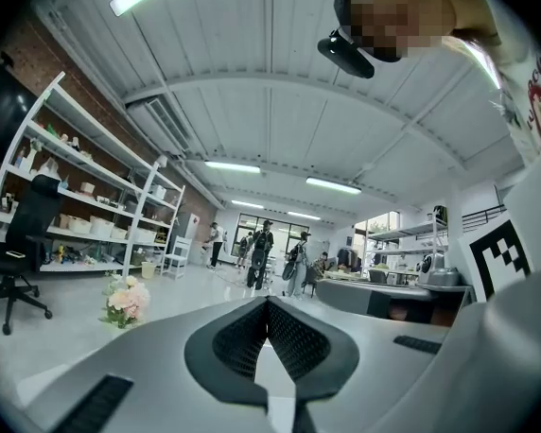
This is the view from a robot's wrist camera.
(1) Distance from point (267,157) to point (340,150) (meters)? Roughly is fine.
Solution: I get 1.5 meters.
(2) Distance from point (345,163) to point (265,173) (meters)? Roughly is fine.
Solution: I get 2.0 meters.
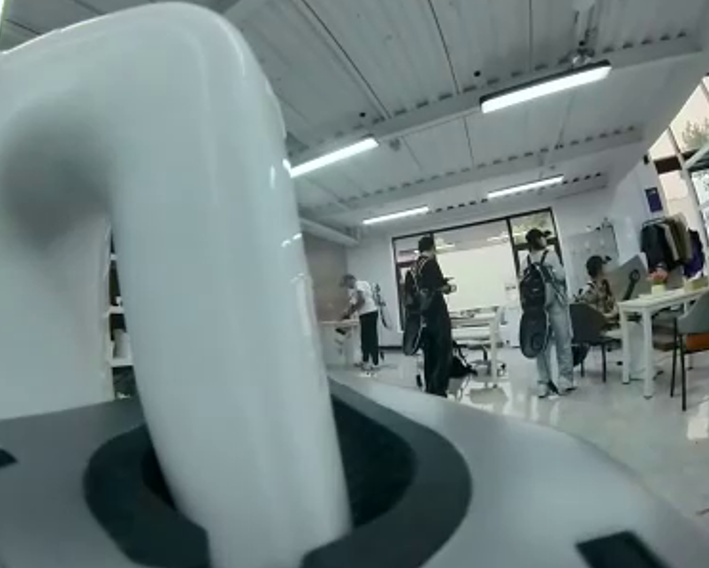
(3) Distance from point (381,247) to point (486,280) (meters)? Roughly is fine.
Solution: I get 2.0 meters.
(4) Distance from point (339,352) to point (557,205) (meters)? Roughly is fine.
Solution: I get 4.9 meters.
